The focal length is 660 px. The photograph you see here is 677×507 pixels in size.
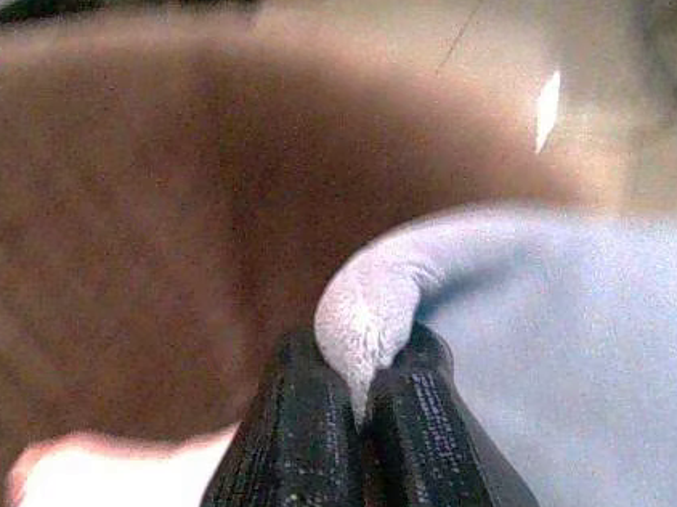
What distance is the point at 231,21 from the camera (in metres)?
0.55

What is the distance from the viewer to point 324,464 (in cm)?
6.2

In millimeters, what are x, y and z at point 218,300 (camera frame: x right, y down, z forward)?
(-98, 39, 532)

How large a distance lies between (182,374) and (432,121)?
11.07 inches

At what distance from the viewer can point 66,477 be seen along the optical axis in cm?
43.5

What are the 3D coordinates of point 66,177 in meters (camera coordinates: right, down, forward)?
(-0.203, -0.057, 0.480)

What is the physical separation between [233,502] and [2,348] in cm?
46.1

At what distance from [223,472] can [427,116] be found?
0.44 metres

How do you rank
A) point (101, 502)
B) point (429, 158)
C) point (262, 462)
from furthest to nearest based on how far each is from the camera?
point (429, 158)
point (101, 502)
point (262, 462)

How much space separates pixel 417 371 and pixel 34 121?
475mm

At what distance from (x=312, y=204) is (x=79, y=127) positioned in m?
0.18

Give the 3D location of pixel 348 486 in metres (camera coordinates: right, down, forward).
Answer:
(0.001, 0.022, 0.061)

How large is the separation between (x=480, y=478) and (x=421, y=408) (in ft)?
0.03

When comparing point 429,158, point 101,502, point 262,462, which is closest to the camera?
point 262,462

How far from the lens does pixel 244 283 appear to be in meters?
0.53

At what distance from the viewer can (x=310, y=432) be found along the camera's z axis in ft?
0.22

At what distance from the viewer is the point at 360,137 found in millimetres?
491

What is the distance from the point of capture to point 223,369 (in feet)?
1.81

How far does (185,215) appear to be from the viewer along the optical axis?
51.0 centimetres

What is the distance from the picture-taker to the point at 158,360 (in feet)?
1.70

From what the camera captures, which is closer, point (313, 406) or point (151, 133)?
point (313, 406)

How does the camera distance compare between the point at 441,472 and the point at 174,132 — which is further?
the point at 174,132
